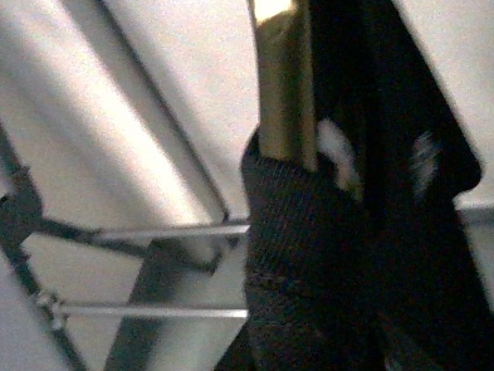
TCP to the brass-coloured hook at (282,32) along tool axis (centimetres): 1.1
